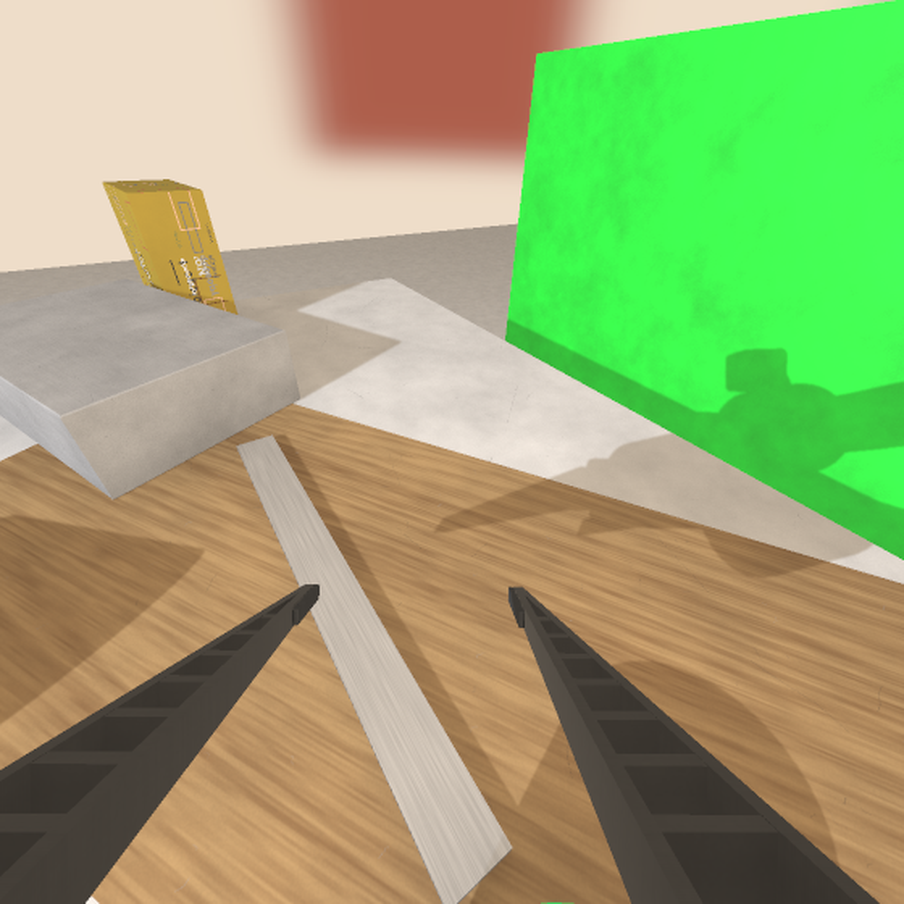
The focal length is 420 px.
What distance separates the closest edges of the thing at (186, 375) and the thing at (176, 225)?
approx. 0.006 metres
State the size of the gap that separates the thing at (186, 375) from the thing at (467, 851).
approx. 0.018 metres
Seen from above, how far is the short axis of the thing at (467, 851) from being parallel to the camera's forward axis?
approx. 56 deg
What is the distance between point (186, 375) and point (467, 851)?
approx. 0.266 metres
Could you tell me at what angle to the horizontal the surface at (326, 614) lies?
approx. 0 deg
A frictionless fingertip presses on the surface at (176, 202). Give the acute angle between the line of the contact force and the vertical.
approx. 90 deg
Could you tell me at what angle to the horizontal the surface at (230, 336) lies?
approx. 0 deg
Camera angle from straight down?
approx. 52 deg
